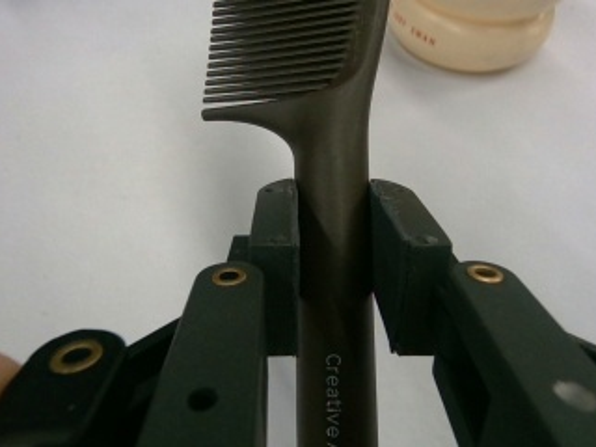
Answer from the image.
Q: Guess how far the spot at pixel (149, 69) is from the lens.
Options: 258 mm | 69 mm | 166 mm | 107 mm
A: 258 mm
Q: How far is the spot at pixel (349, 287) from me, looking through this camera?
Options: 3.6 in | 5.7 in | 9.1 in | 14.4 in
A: 3.6 in
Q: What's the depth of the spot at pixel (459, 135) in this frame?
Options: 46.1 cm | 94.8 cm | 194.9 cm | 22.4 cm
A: 22.4 cm
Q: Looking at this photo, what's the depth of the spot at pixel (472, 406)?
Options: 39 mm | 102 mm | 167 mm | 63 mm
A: 63 mm
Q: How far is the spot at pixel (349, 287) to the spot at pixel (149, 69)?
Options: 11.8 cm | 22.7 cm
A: 22.7 cm
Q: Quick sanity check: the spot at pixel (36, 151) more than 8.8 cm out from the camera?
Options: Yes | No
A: Yes
